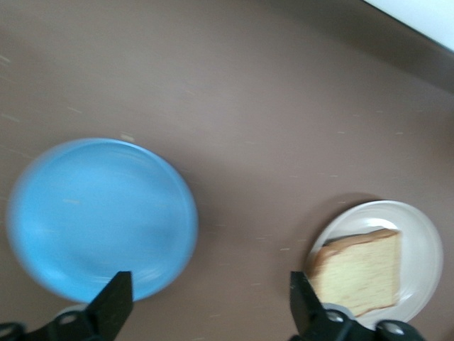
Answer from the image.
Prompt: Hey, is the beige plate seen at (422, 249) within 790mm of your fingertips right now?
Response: yes

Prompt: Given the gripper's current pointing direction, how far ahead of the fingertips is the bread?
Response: 194mm forward.

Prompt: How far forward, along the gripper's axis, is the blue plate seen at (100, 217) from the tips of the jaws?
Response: Still 169mm.

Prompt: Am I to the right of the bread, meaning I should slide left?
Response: no

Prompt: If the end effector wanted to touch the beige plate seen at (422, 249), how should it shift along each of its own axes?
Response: Go 296mm to the right, 70mm down and 235mm forward.

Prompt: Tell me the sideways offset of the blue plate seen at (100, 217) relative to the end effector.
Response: Probably 147mm to the left.

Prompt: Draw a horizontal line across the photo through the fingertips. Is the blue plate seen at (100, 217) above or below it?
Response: The blue plate seen at (100, 217) appears above the fingertips in the photo.

